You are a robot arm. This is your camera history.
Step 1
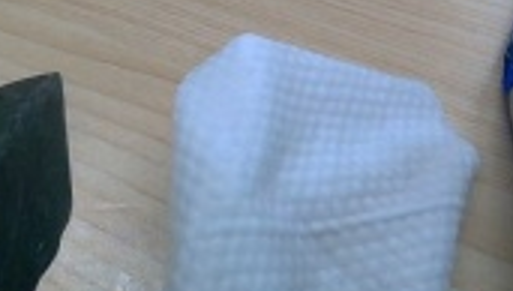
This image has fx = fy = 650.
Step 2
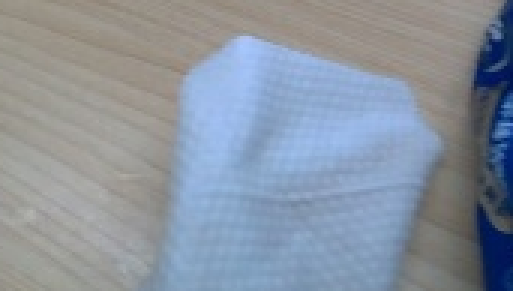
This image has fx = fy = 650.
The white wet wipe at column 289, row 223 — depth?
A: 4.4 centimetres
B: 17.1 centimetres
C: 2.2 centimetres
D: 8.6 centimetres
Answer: B
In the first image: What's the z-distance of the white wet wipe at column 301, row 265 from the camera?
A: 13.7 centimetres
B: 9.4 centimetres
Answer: A
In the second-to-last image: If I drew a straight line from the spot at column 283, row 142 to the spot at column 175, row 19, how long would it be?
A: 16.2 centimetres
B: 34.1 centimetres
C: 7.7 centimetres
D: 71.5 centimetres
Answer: C
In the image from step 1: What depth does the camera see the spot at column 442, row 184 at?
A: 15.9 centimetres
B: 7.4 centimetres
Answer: A
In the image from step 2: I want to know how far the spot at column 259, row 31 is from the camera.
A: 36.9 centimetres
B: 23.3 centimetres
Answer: B
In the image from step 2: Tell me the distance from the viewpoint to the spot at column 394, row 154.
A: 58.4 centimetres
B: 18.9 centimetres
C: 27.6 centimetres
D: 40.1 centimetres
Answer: B
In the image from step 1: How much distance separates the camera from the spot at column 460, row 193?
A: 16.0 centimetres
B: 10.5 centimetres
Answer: A
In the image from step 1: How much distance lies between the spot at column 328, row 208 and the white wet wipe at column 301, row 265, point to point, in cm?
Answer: 1.6 centimetres
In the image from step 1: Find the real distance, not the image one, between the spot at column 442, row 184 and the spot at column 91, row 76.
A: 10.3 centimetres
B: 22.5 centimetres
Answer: A
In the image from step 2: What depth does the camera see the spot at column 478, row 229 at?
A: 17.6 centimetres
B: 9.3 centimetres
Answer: A
